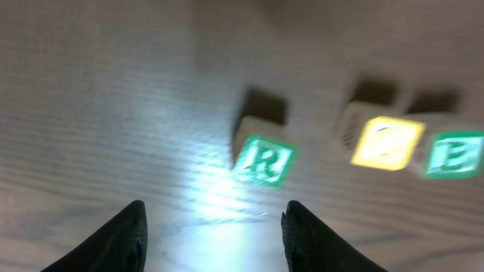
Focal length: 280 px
end effector tip to the cube at (265, 153) distance (centimetres) ... 7
